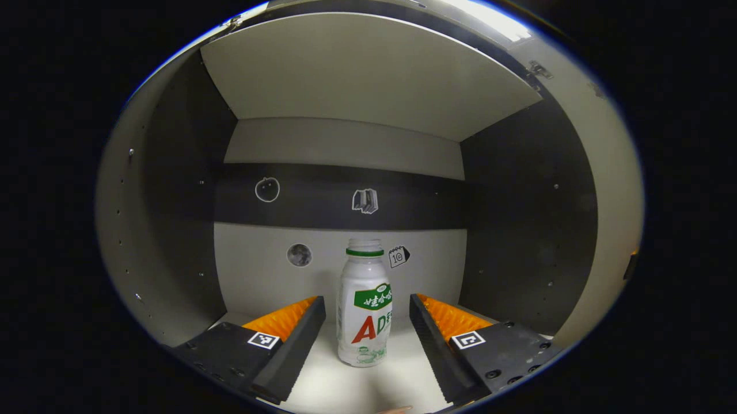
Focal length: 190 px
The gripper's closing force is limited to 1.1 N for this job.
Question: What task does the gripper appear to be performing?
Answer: The gripper appears to be positioned to grasp a bottle.

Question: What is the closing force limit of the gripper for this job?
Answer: 1.1 N

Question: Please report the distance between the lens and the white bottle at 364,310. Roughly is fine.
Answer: 160 millimetres.

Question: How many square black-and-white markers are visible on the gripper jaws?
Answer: There are two square markers on the gripper jaws.

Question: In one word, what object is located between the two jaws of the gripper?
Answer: Bottle

